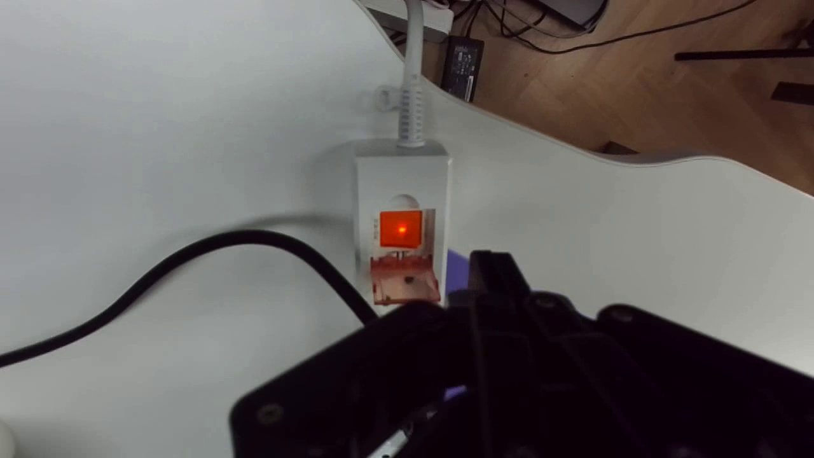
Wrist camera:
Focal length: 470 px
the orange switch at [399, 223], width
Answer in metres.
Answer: 0.021 metres
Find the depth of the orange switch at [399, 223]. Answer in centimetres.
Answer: 23.6 centimetres
